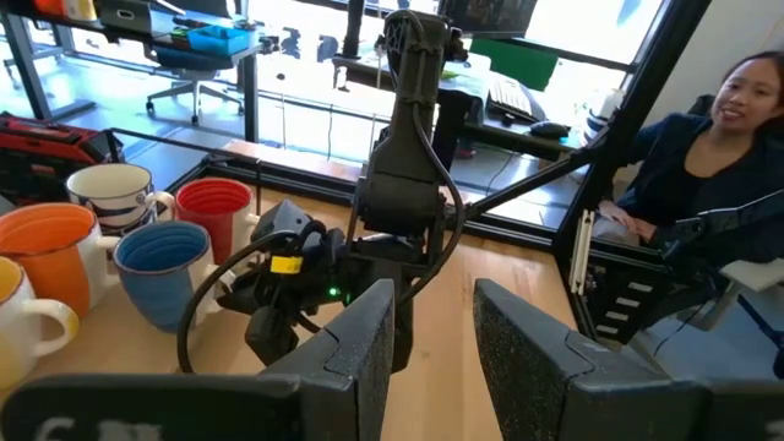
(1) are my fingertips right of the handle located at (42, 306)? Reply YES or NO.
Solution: YES
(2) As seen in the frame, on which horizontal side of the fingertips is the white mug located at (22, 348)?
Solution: Left
